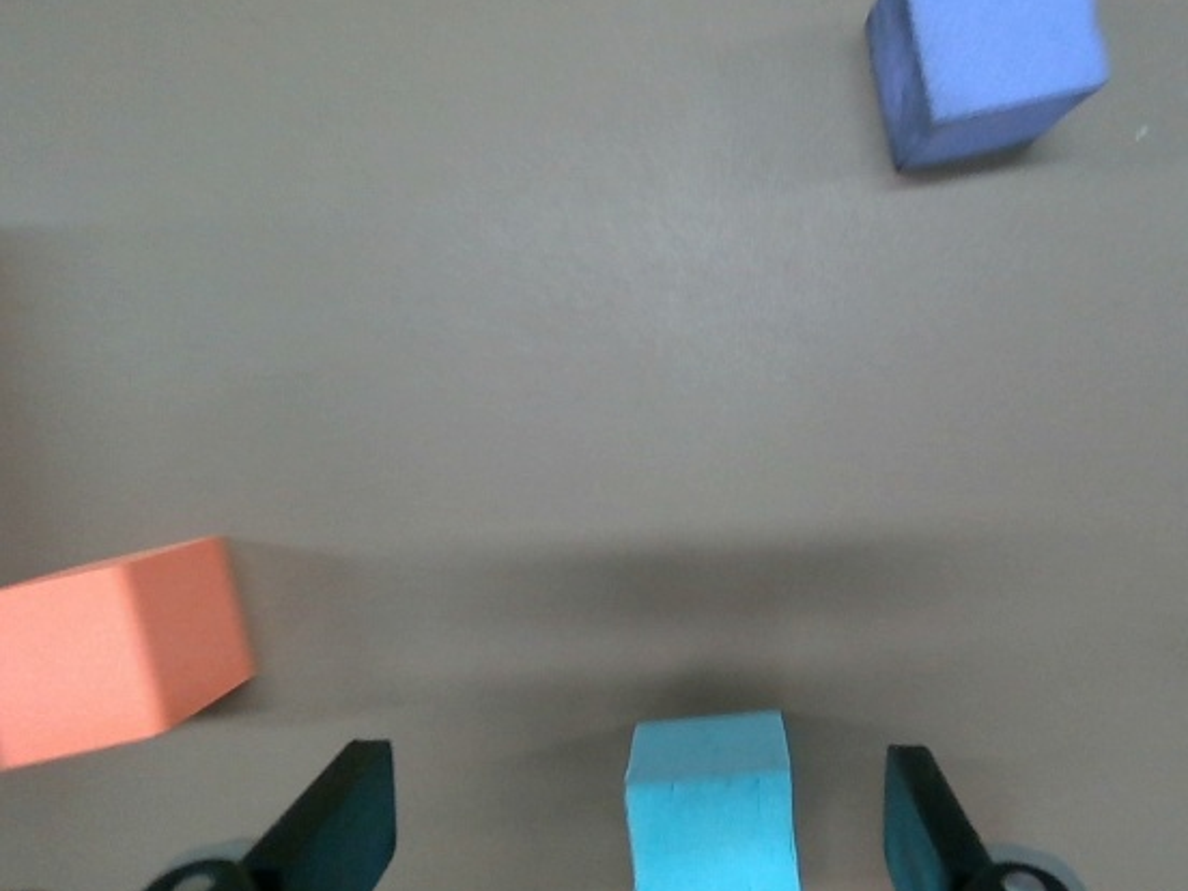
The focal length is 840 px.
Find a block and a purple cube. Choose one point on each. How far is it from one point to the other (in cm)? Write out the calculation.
Block: at (117, 648), depth ≈ 28.6 cm
Purple cube: at (986, 50), depth ≈ 27.2 cm
Gap in the image plane ≈ 35.7 cm
Depth gap = 28.6 − 27.2 = 1.4 cm
Total distance = √(gap in the image plane² + depth gap²) = √(35.7² + 1.4²) = 35.7 cm
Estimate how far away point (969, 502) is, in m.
0.342
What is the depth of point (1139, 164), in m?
0.332
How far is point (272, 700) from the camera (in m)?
0.351
